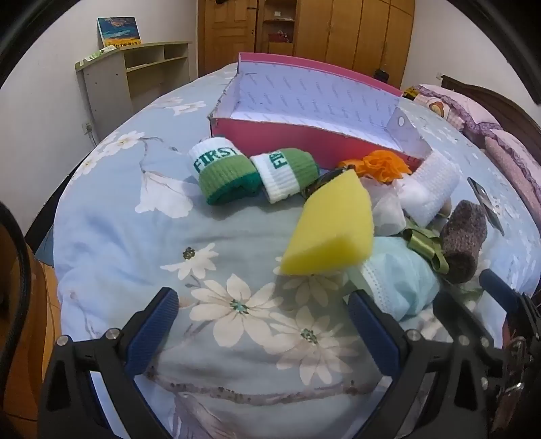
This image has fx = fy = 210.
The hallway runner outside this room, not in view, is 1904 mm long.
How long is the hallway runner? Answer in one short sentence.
The hallway runner is 1904 mm long.
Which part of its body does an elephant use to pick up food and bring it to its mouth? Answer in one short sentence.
An elephant uses its trunk.
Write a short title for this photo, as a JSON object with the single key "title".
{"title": "Assorted Soft Items Beside an Open Box"}
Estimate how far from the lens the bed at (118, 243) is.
135mm
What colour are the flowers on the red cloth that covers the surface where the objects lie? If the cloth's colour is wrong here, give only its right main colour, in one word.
Blue
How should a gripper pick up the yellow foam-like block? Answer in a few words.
Squeeze its sides gently
